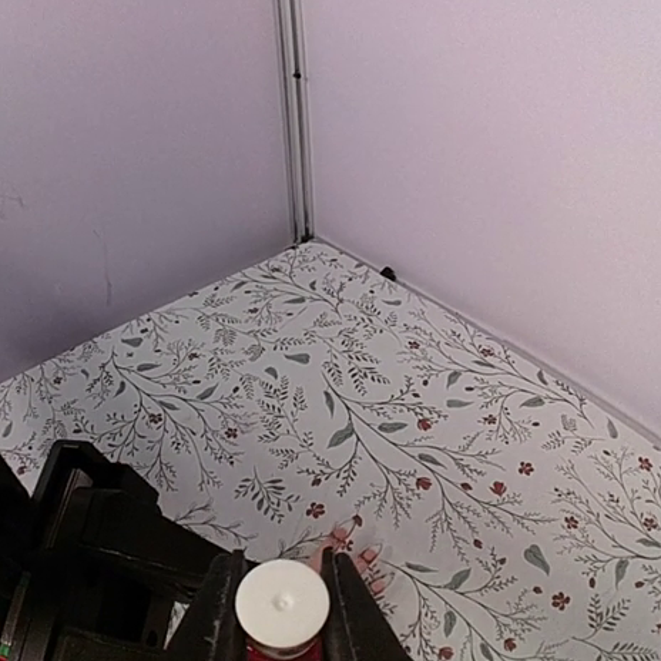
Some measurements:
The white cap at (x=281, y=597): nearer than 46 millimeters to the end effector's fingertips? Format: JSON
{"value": true}
